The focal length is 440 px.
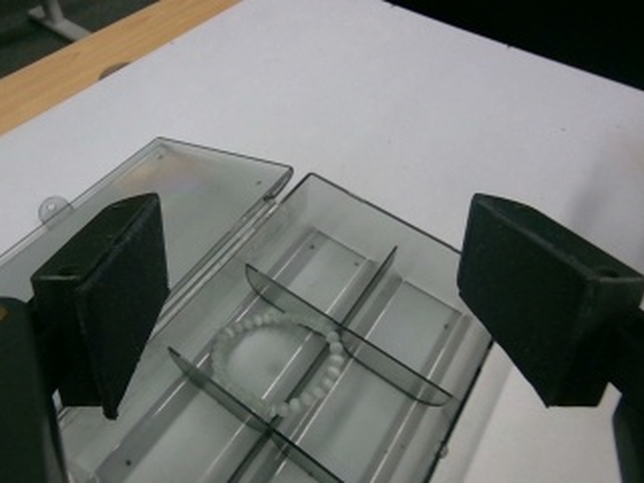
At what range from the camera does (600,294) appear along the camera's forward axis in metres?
0.07

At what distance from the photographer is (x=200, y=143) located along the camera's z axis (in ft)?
1.04

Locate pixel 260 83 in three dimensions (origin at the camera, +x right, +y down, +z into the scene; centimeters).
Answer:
(-5.3, -13.4, 36.8)

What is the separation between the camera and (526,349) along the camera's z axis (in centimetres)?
9.0

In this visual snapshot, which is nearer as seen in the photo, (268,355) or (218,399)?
(218,399)

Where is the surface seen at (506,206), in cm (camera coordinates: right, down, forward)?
(4.1, -0.8, 10.2)

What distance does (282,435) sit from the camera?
187mm

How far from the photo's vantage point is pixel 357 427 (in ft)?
0.70

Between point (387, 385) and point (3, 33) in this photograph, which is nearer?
point (387, 385)

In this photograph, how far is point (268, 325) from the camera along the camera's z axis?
0.777 feet

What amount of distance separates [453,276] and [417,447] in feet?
0.29

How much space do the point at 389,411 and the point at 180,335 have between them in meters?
0.11

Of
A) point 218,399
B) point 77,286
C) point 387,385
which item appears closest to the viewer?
point 77,286

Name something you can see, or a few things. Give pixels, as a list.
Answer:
- box (379, 333)
- bracelet (288, 357)

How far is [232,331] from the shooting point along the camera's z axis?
0.23 meters

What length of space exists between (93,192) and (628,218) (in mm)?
362

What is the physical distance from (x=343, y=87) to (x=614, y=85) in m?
0.24

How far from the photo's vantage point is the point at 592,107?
1.269 ft
